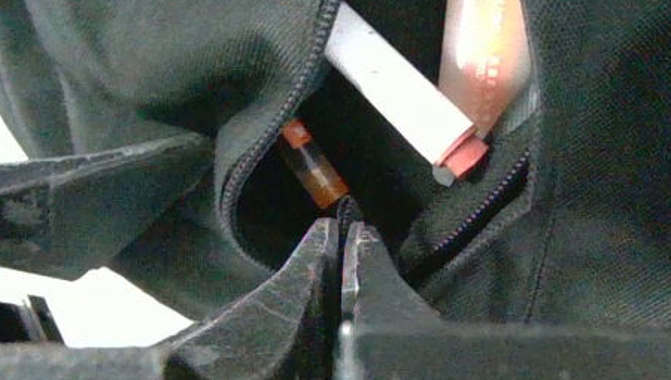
The direct distance between the surface at column 521, row 118 and the surface at column 431, row 11 works out to 33 millimetres.
The z-distance from the camera to the surface at column 130, row 172 is 213 millimetres.
The surface at column 3, row 176 and the surface at column 91, row 108 sit about 34 millimetres from each other.
